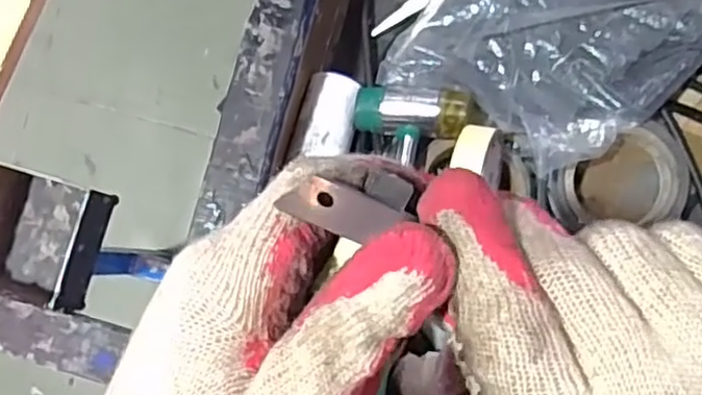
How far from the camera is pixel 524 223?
215 millimetres

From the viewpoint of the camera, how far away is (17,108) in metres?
1.434

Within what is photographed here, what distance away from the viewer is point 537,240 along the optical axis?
206 millimetres

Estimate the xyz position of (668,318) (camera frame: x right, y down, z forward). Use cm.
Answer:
(8.6, 3.3, 19.0)

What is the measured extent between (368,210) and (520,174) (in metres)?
0.410

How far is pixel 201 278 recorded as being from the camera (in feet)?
0.659

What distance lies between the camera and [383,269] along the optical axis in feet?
0.638

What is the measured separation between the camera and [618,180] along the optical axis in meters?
0.626

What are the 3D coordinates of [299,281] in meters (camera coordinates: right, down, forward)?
(-0.015, 0.025, 0.209)

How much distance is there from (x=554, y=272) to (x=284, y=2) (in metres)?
0.416

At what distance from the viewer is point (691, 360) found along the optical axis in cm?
18.2

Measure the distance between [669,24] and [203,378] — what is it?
0.499 metres

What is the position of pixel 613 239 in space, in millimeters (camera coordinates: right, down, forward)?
(76, 12, 204)

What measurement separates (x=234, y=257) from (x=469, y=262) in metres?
0.066

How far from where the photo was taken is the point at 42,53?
1.478m

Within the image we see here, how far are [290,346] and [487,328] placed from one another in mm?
55

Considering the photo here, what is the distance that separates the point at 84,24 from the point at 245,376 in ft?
4.728

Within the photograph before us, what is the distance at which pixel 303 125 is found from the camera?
23.90 inches
